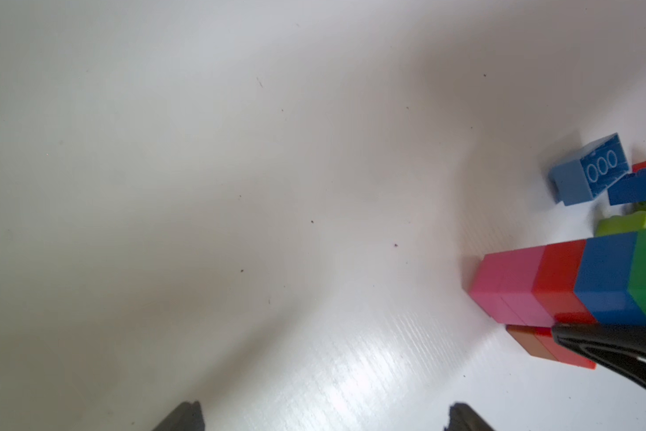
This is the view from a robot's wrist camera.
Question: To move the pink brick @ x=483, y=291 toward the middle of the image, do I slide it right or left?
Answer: Left

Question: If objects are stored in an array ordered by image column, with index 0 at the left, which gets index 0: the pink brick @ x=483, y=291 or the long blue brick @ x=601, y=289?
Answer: The pink brick

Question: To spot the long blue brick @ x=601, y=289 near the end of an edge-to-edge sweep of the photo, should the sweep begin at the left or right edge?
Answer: Left

